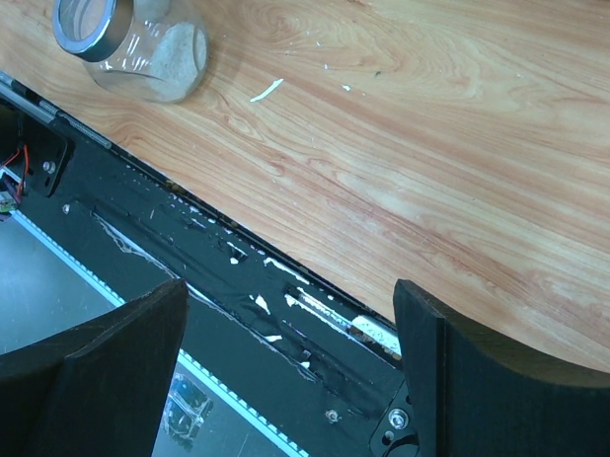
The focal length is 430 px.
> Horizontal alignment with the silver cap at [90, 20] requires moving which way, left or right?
Going by the photo, left.
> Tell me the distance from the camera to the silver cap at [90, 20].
The camera is 31.0 cm from the silver cap at [90, 20].
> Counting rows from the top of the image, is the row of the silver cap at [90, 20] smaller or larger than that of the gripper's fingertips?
The row number is smaller for the silver cap at [90, 20].
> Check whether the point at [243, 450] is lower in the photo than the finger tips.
Yes.
